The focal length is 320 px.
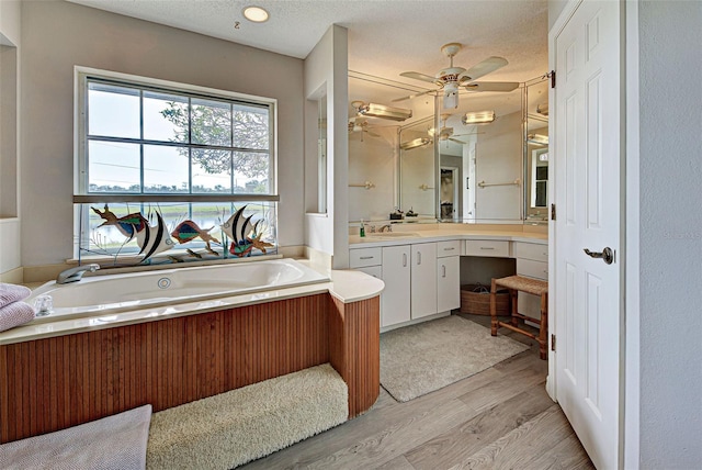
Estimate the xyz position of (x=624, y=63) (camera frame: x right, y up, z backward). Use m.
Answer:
(0.99, 0.62, -1.15)

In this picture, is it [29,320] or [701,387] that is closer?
[701,387]

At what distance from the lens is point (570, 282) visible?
1649 millimetres

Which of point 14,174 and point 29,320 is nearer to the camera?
point 29,320

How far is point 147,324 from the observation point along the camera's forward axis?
4.86 ft

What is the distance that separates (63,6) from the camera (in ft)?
6.89

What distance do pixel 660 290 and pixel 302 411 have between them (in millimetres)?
1542

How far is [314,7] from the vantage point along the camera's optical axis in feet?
7.08

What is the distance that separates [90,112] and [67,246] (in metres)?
0.95

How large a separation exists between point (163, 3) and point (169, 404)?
8.20ft

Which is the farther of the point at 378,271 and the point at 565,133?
the point at 378,271

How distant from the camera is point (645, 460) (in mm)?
1100

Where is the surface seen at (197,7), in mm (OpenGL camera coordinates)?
(-1052, 1564, -2178)

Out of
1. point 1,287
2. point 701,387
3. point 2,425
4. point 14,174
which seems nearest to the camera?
point 701,387

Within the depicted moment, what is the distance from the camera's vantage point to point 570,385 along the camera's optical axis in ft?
5.36

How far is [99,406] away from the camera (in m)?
1.39

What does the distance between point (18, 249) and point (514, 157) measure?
436 centimetres

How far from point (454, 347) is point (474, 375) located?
405 millimetres

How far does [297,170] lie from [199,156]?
0.83 m

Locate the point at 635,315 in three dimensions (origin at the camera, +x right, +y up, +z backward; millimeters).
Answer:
(1000, -283, -1113)

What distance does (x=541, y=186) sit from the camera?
331 cm

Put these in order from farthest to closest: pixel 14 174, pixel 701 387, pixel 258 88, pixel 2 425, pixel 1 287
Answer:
1. pixel 258 88
2. pixel 14 174
3. pixel 1 287
4. pixel 2 425
5. pixel 701 387

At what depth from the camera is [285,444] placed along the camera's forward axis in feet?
4.99
